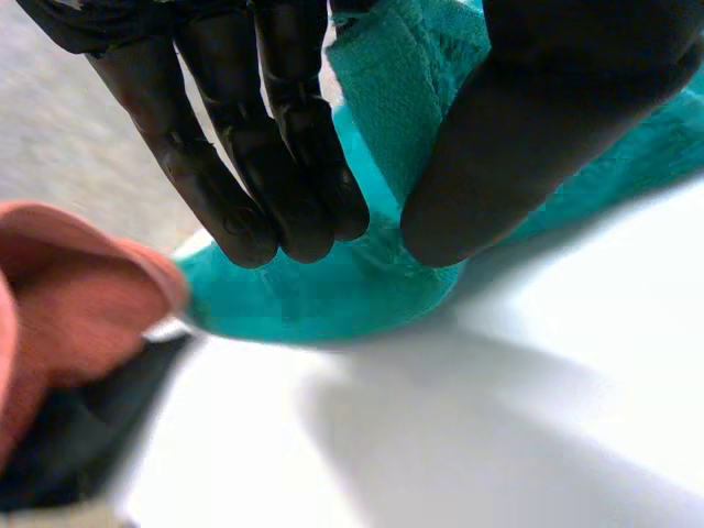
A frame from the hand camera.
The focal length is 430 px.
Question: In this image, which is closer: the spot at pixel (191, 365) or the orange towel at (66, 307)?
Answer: the orange towel at (66, 307)

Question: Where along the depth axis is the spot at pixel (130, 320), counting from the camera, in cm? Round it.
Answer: 23 cm

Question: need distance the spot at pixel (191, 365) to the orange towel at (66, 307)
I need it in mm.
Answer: 86 mm

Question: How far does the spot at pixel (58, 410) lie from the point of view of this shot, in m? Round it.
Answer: 0.21 m

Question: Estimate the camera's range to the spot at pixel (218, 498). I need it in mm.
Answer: 182 mm

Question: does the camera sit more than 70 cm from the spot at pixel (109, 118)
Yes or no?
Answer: no

